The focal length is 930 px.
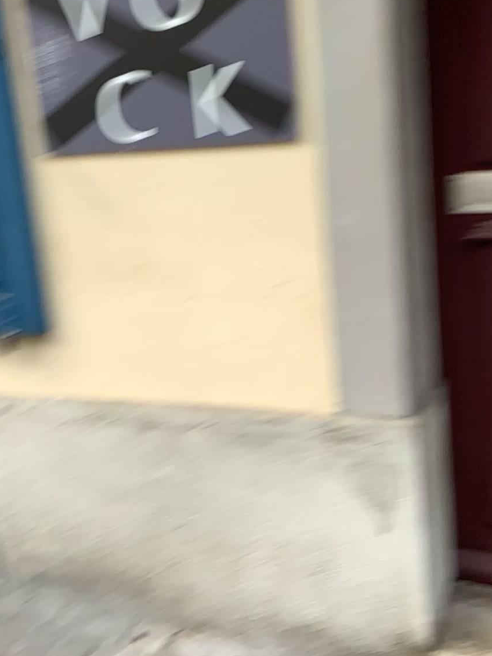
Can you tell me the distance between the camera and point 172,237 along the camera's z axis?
1.95m

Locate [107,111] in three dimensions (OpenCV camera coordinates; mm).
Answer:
(-287, -449, 1901)

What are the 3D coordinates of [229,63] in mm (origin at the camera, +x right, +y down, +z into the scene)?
(-32, -510, 1775)

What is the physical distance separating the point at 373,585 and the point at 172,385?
0.60 meters

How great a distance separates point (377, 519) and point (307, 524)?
16 centimetres

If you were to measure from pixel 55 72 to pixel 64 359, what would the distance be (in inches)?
25.7

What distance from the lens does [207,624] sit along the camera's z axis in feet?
7.20

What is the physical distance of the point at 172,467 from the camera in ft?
6.89

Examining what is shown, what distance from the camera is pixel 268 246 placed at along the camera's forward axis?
1.87 metres

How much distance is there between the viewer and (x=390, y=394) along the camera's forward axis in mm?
1867

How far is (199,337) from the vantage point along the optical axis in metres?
1.99

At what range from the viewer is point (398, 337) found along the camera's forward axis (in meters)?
1.84

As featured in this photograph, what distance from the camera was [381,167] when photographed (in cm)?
178

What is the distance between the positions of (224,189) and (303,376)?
416mm

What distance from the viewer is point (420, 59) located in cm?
186

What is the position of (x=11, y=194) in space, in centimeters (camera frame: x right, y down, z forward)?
(-52, -30, 204)
